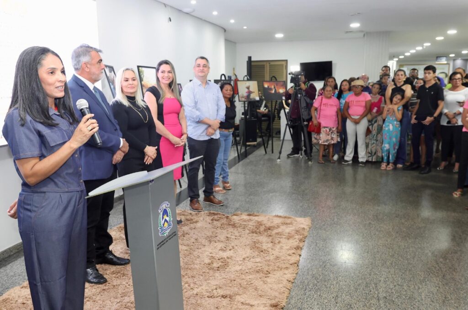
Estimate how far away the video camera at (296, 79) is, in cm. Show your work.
Edge pixels: (293, 71), (293, 89)
Physical size ≈ 33.0 cm
Size in the image = 89 − 71 = 18 px
Focal length ≈ 350 px
Distance = focal length × physical size ÷ size in the image = 350 × 33.0 ÷ 18 = 641.7 cm
